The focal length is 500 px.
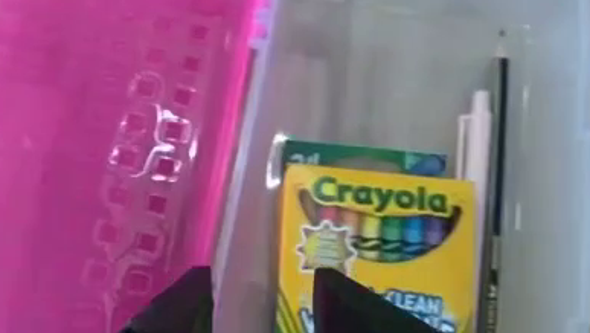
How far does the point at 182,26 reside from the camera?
0.756 ft

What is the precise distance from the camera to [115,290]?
192 mm

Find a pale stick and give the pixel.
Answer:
(479, 188)

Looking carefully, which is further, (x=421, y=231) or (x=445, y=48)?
(x=445, y=48)

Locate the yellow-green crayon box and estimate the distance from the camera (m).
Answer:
[384,266], 0.178 m

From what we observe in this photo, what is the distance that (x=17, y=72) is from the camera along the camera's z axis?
0.695ft

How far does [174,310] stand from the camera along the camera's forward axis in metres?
0.08

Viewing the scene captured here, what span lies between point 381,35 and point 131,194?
0.449 feet

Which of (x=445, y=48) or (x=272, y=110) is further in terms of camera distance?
(x=445, y=48)

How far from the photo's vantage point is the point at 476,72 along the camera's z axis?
245 millimetres

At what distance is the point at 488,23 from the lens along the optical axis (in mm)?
250

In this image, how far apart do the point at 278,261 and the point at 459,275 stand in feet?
0.21

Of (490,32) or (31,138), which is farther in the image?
(490,32)

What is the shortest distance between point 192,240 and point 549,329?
0.456ft

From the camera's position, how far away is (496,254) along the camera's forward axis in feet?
0.71

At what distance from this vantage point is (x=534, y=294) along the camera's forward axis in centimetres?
20.2

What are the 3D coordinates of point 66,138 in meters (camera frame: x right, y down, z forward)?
(-0.101, -0.013, 0.207)

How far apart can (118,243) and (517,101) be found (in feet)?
0.62

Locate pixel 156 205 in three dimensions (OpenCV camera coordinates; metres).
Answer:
(-0.060, 0.017, 0.206)
